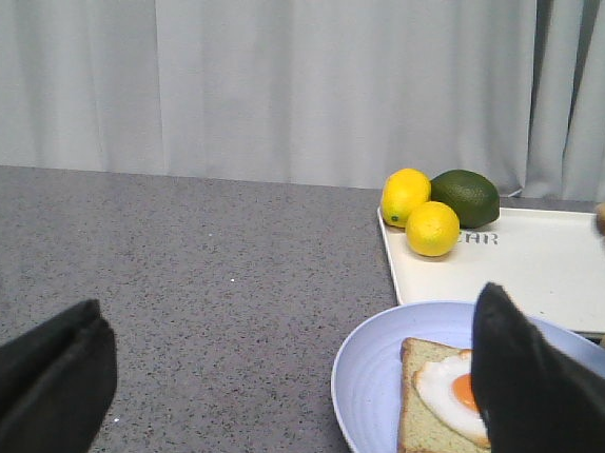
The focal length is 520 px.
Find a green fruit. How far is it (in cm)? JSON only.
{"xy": [464, 190], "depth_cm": 62.4}
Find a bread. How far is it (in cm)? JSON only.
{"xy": [433, 450], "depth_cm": 31.1}
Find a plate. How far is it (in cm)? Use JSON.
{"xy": [367, 363], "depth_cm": 39.4}
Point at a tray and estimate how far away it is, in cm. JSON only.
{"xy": [550, 258], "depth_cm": 59.8}
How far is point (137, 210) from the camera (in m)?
0.656
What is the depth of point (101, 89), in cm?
70.6
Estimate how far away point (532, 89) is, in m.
0.701
